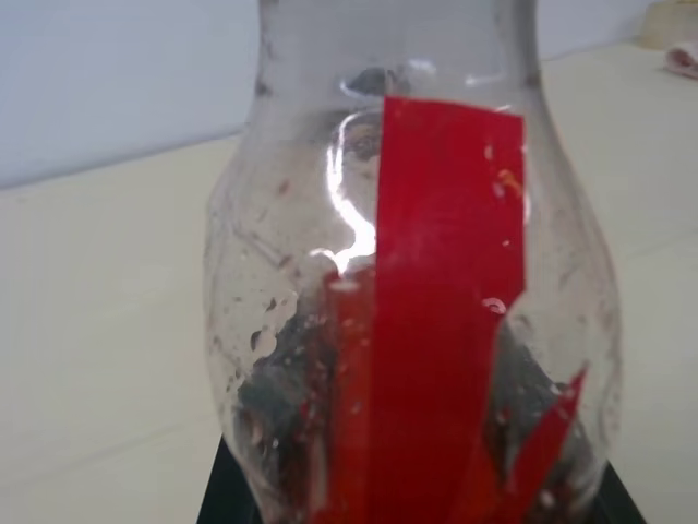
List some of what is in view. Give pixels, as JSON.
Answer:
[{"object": "red label", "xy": [435, 273]}]

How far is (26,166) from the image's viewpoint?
462 millimetres

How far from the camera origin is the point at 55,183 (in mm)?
474

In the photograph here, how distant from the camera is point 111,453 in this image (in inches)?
7.53

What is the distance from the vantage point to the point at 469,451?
2.28 inches

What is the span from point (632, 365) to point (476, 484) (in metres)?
0.170

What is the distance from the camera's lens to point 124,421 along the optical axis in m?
0.204

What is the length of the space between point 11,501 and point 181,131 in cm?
41.7

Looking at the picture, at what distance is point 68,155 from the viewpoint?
0.472m

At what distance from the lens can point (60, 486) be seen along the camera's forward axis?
0.597 ft

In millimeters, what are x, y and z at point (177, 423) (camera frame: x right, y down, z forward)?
(-82, 75, 199)

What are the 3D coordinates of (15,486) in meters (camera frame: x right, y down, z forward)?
(-0.148, 0.099, 0.185)

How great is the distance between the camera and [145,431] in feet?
0.649
